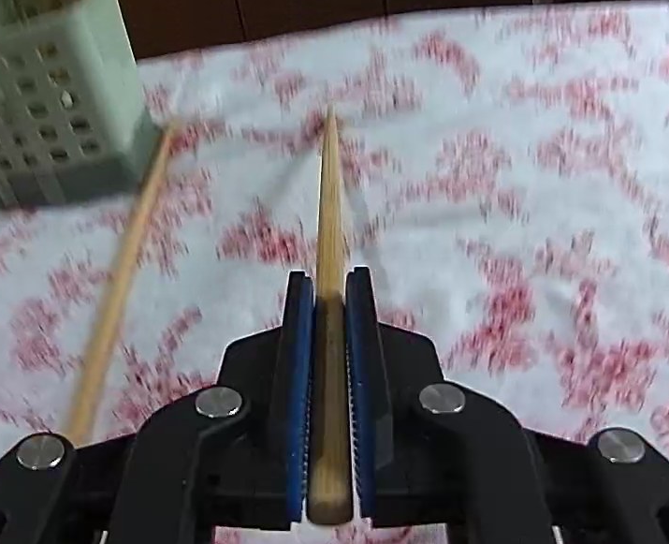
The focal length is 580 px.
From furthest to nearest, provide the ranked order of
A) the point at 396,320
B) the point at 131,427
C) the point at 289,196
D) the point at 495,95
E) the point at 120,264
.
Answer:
the point at 495,95
the point at 289,196
the point at 120,264
the point at 396,320
the point at 131,427

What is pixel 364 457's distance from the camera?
77 mm

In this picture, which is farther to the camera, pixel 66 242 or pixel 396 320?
pixel 66 242

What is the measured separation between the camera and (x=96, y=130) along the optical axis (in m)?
0.257

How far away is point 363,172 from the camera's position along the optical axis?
277mm

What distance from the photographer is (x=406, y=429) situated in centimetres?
8.1

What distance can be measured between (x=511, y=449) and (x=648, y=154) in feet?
0.811

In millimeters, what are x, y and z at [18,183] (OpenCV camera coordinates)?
(-169, -40, 274)

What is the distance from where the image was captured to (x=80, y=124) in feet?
0.837

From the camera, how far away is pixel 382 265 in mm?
239

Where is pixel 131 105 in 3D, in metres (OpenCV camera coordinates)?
(-0.106, -0.083, 0.276)

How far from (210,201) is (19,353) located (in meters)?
0.118

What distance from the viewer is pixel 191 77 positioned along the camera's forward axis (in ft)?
1.153

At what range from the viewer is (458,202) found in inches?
10.14

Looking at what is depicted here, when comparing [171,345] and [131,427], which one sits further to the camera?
[171,345]

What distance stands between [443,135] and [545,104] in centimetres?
6.6

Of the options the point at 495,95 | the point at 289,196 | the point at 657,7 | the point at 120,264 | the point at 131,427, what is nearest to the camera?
the point at 131,427

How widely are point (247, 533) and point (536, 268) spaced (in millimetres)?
149

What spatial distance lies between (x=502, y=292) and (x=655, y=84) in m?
0.188

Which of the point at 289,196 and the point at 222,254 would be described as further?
the point at 289,196

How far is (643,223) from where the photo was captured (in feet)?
0.767

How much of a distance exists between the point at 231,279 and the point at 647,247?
0.179 metres

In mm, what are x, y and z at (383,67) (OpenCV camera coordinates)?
(30, -123, 335)
